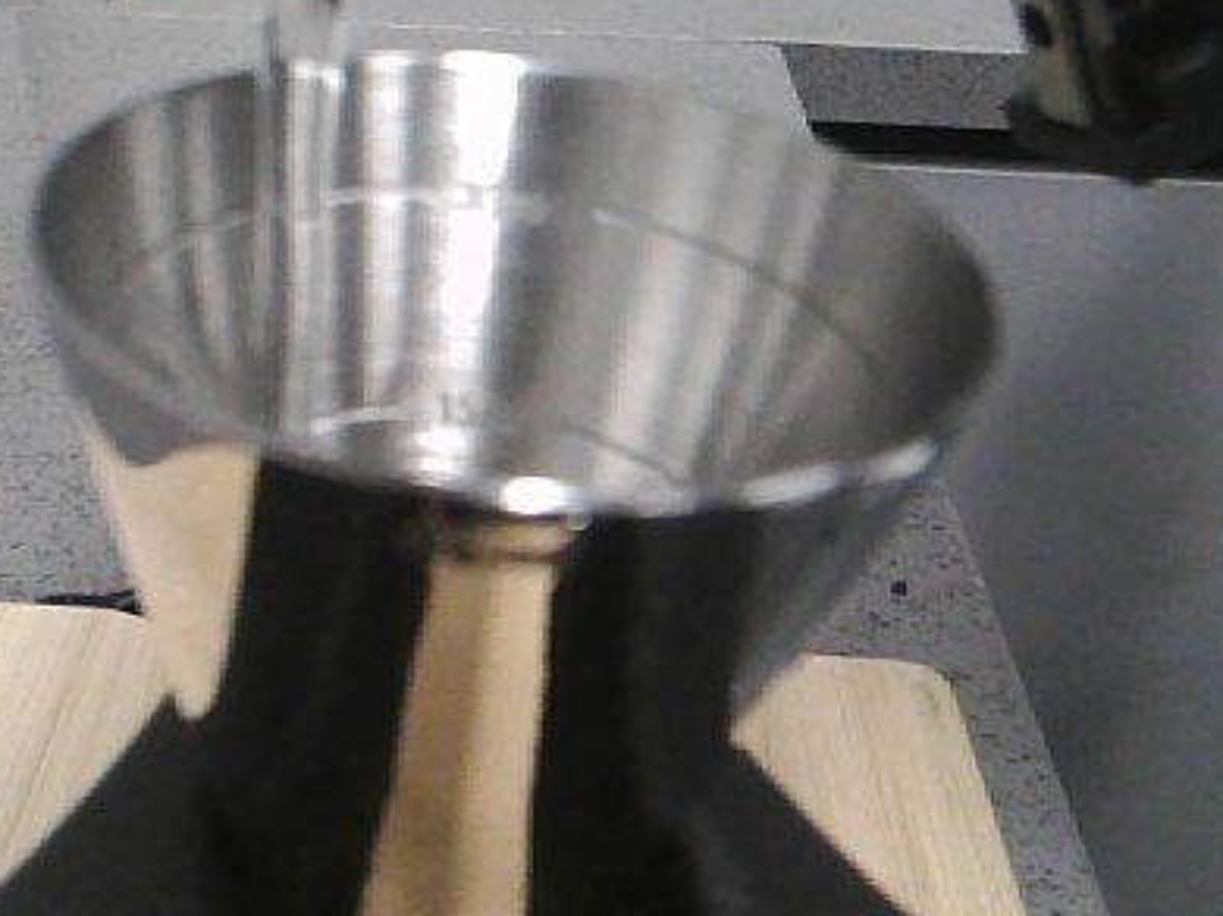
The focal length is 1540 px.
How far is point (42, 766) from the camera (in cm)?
28.7
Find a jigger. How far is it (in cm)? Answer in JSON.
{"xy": [512, 387], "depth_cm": 11.5}
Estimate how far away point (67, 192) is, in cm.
8.1
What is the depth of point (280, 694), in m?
0.075
